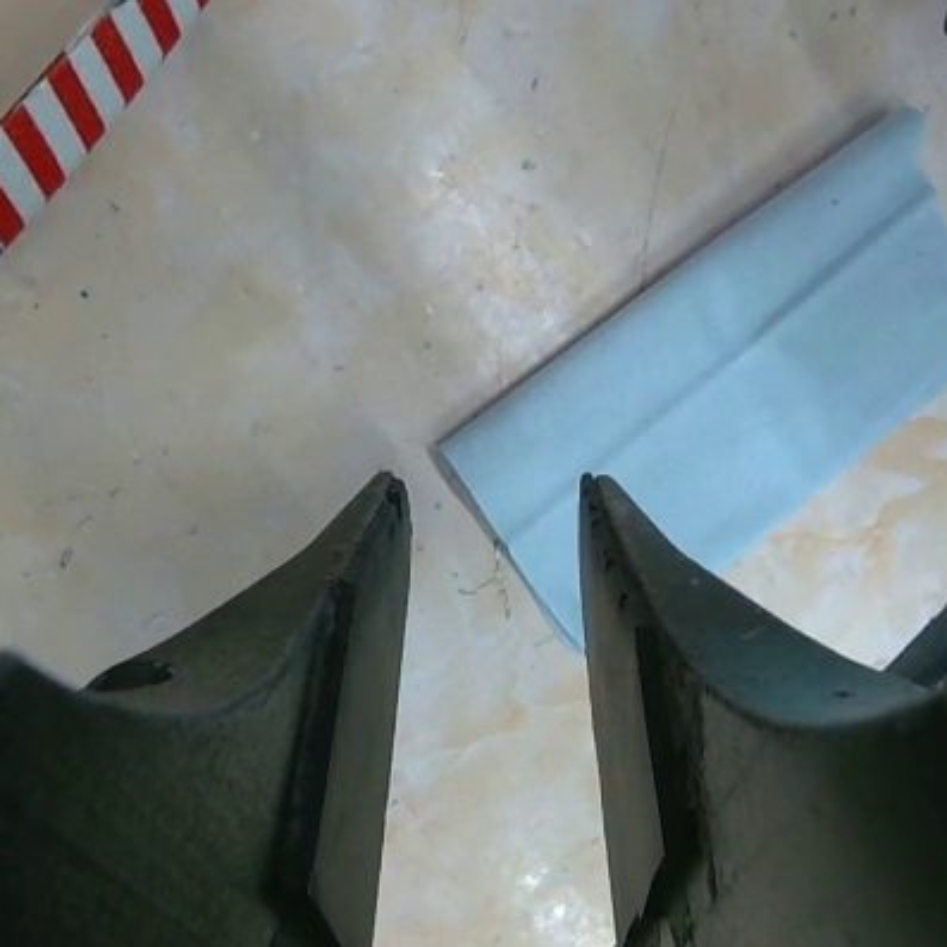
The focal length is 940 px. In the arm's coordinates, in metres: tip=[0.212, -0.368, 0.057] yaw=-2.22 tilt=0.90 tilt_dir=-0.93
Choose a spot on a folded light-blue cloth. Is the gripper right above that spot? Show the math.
Folded light-blue cloth: at (740, 380)
Where the gripper would land: (427, 471)
Error right in the picture ≈ 0.075 m
Error up in the picture ≈ 0.018 m
Picture right, in the arm's axes = (cos(yaw), sin(yaw)) = (cos(-2.22), sin(-2.22)) = (-0.605, -0.797)
Picture up, in the arm's axes = (-sin(yaw), cos(yaw)) = (0.797, -0.605)
Move = error right × picture right + error up × picture up = 0.075 × (-0.605, -0.797) + 0.018 × (0.797, -0.605) = (-0.031, -0.071) m
New position = tip + move = (0.212, -0.368) + (-0.031, -0.071) = (0.181, -0.439) m
Distance to move = √((-0.031)² + (-0.071)²) = 0.077 m
Lined up (within 0.02 m)? 0.077 ≥ 0.02, so no
